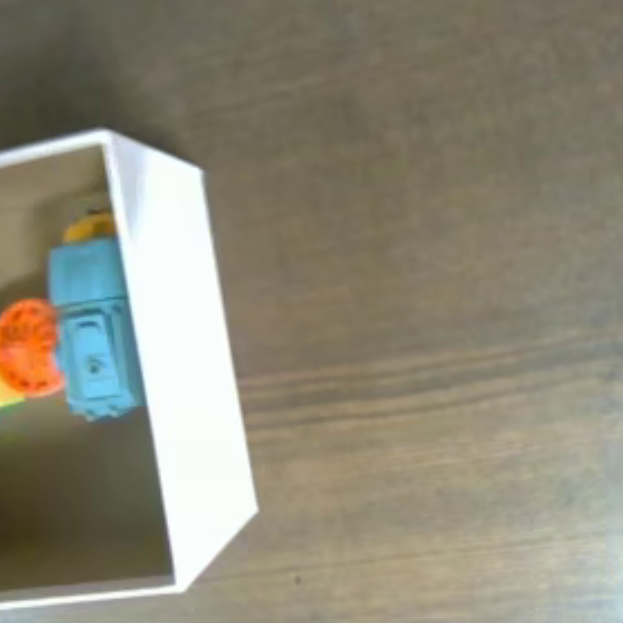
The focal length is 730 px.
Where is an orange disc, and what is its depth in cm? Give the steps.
Position in the image: (23, 329)
Endpoints: (18, 303), (31, 396)
Apparent size = √((31 − 18)² + (396 − 303)²) = 94 px
Physical size ≈ 5.0 cm
Distance = focal length × physical size ÷ apparent size = 730 × 5.0 ÷ 94 = 38.8 cm
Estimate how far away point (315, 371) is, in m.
0.378
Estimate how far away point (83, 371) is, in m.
0.326
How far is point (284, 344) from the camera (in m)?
0.381
